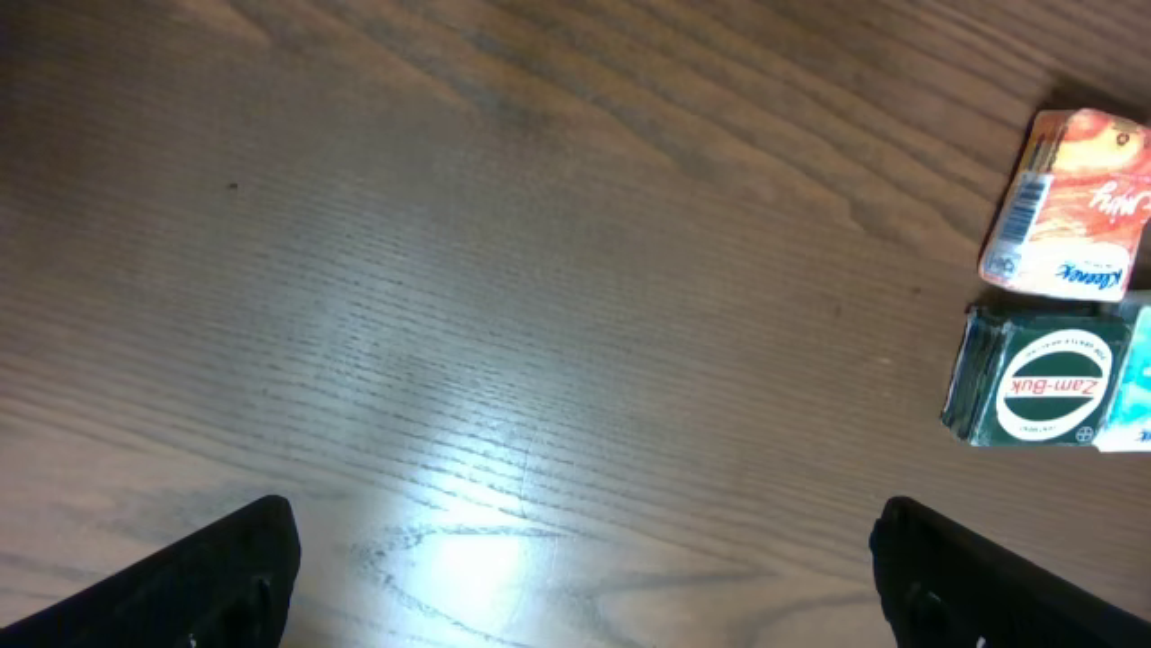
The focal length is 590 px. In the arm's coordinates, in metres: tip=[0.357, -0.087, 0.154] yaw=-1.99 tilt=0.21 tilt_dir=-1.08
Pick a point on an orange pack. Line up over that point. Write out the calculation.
Orange pack: at (1061, 245)
Where the gripper would land: (528, 293)
Offset right in the picture ~ 0.220 m
Offset up in the picture ~ 0.025 m
Picture right, in the arm's axes = (cos(yaw), sin(yaw)) = (cos(-1.99), sin(-1.99)) = (-0.407, -0.913)
Picture up, in the arm's axes = (-sin(yaw), cos(yaw)) = (0.913, -0.407)
Move = offset right * picture right + offset up * picture up = 0.220 * (-0.407, -0.913) + 0.025 * (0.913, -0.407) = (-0.067, -0.211) m
Target = tip + move = (0.357, -0.087) + (-0.067, -0.211) = (0.290, -0.298) m
Length of the move = sqrt((-0.067)**2 + (-0.211)**2) = 0.221 m
Lined up to begin with (within 0.02 m)? 0.221 >= 0.02, so no
